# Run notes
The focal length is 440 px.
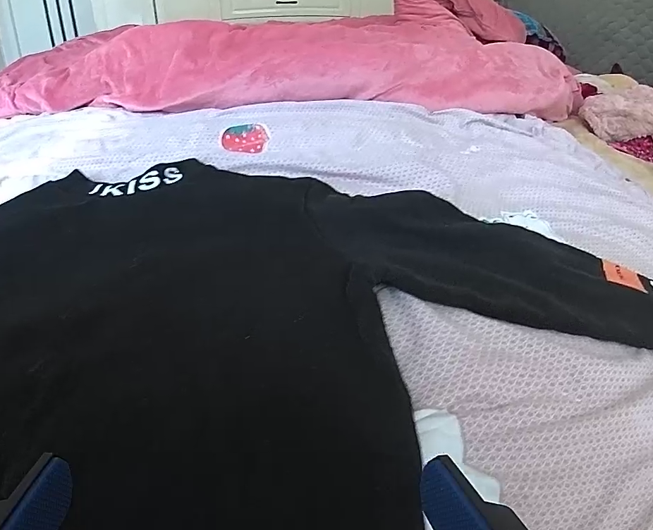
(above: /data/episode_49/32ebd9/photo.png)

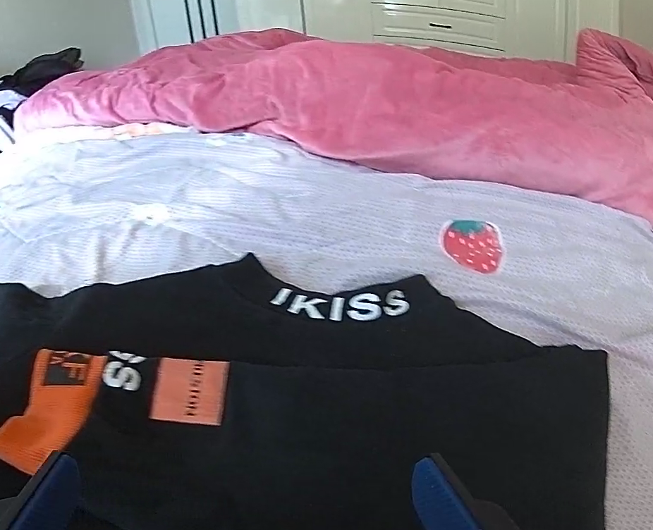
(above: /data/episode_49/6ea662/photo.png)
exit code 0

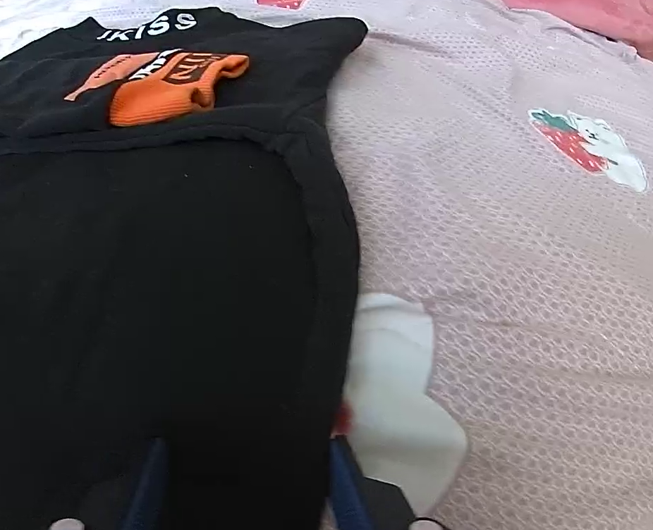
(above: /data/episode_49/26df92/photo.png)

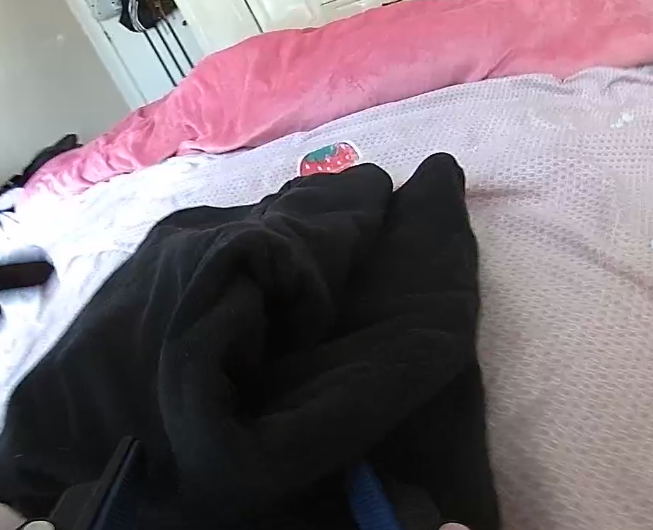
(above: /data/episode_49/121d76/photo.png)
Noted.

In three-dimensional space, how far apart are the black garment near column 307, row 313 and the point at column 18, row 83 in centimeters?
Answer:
Somewhere around 305.3 cm.
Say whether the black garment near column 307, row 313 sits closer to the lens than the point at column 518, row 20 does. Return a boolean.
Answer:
True
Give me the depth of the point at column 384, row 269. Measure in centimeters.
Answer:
Estimated at 15.8 cm.
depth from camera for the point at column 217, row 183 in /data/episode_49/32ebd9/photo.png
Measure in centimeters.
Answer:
39.8 cm from the camera.
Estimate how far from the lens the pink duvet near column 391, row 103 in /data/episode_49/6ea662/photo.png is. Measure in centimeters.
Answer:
About 50.6 cm from the camera.
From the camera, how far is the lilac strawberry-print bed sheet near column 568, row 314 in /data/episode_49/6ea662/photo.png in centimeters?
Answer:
Approximately 31.0 cm.
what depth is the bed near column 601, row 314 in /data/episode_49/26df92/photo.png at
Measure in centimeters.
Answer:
14.7 cm, roughly.
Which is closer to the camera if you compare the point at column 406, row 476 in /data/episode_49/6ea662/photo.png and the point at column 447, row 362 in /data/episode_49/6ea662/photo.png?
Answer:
The point at column 406, row 476 in /data/episode_49/6ea662/photo.png is closer.
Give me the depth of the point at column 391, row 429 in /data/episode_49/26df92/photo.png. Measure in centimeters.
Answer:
I'd estimate 12.1 cm.
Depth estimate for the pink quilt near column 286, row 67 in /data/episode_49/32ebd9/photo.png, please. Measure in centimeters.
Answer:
That's 57.6 cm.
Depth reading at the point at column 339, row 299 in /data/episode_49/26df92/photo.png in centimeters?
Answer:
13.9 cm, roughly.
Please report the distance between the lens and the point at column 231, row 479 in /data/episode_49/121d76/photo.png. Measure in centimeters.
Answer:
Somewhere near 8.6 cm.
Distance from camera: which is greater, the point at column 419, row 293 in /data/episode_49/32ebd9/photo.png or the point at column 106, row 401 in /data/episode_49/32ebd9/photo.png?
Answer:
The point at column 419, row 293 in /data/episode_49/32ebd9/photo.png is further.
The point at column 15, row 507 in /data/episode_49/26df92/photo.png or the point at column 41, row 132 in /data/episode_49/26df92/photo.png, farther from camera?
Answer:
the point at column 41, row 132 in /data/episode_49/26df92/photo.png
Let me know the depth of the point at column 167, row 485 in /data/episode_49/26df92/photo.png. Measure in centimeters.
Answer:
Estimated at 10.5 cm.
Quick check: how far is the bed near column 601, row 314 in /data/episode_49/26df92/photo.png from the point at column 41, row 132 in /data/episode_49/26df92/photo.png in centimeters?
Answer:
I'd say 29.3 cm.
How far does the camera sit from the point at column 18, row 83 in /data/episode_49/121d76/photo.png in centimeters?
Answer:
The point at column 18, row 83 in /data/episode_49/121d76/photo.png sits about 213.0 cm away.
